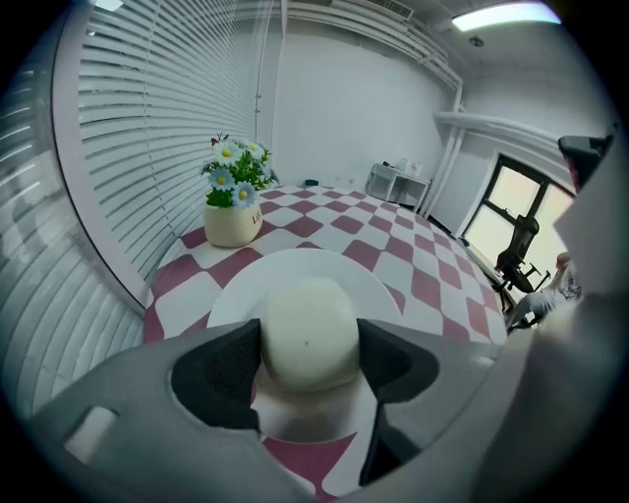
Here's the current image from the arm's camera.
**Question:** Estimate the camera's range to the checkered worktop @ 419,266.
**Answer:** Approximately 272 mm

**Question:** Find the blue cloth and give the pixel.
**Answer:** Not in view

